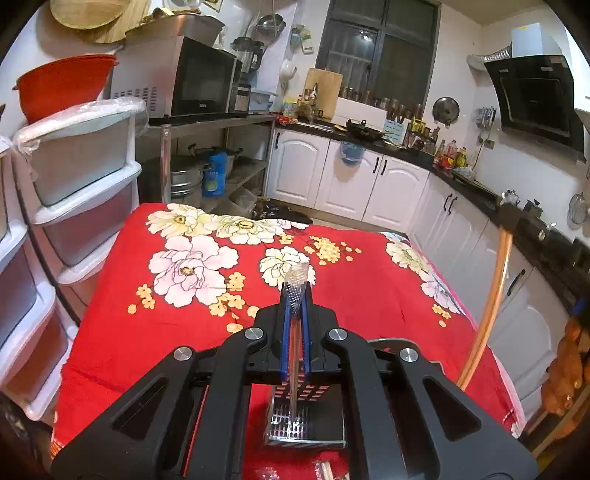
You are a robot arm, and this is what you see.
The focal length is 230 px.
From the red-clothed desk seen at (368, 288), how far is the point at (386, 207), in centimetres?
around 145.1 centimetres
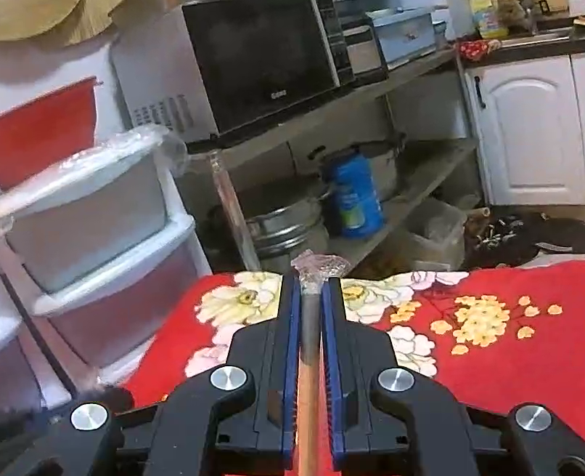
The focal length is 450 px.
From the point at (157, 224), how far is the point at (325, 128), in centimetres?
around 90.4 centimetres
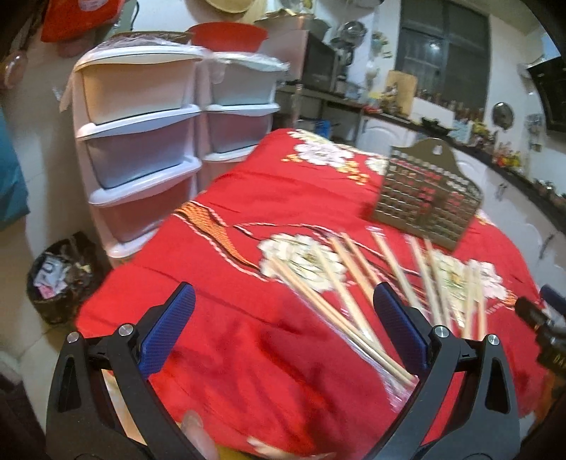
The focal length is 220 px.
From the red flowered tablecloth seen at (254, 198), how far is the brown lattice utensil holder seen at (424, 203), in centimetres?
around 27.2 centimetres
